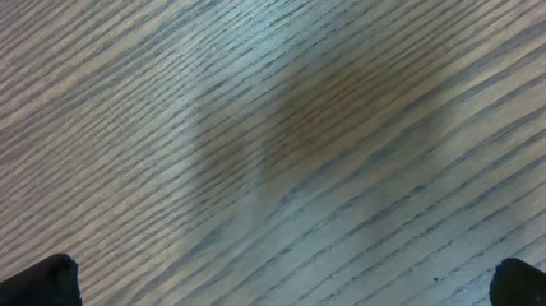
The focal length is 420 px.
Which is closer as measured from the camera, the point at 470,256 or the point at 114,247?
the point at 470,256

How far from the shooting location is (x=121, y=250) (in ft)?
0.672

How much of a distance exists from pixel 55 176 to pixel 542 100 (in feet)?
0.723

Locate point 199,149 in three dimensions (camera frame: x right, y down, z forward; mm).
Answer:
(-33, -2, 189)

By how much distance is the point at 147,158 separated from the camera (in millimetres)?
193

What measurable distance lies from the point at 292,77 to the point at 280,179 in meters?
0.046

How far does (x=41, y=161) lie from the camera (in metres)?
0.200

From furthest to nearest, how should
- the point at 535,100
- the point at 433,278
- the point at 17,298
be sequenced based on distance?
the point at 433,278
the point at 535,100
the point at 17,298

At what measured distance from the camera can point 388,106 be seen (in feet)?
0.570

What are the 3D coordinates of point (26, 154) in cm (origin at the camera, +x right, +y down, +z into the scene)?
(-11.6, 0.1, 20.0)

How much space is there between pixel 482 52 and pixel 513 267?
0.352ft

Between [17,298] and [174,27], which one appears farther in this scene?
[174,27]

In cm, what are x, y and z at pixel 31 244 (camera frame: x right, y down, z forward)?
(-11.8, 4.4, 21.0)

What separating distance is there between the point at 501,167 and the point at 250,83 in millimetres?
114

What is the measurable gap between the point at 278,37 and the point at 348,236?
94mm

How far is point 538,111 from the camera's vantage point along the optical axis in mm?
166

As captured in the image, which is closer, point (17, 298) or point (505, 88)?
point (17, 298)

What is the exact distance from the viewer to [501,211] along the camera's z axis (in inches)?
6.98

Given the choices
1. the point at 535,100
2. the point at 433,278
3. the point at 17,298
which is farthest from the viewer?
the point at 433,278

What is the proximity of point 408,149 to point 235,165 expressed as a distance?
7.7cm

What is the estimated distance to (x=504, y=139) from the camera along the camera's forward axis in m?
0.170

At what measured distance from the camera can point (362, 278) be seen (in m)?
0.192

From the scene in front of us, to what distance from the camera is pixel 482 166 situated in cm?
17.4
